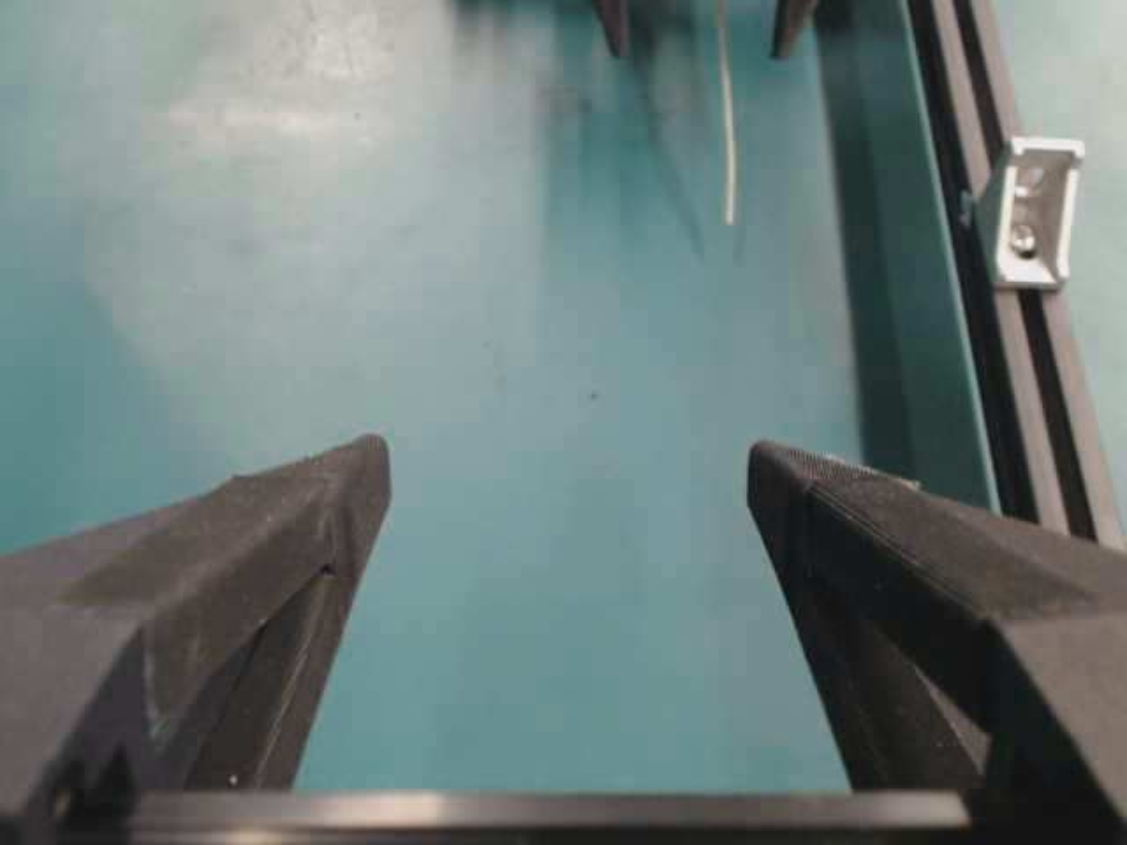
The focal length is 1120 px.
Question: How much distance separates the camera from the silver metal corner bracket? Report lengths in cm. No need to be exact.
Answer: 30 centimetres

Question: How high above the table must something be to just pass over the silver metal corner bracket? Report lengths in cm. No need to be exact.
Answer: 6 centimetres

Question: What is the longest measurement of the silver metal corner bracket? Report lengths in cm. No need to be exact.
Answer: 4 centimetres

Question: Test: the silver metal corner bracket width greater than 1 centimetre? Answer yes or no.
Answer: yes

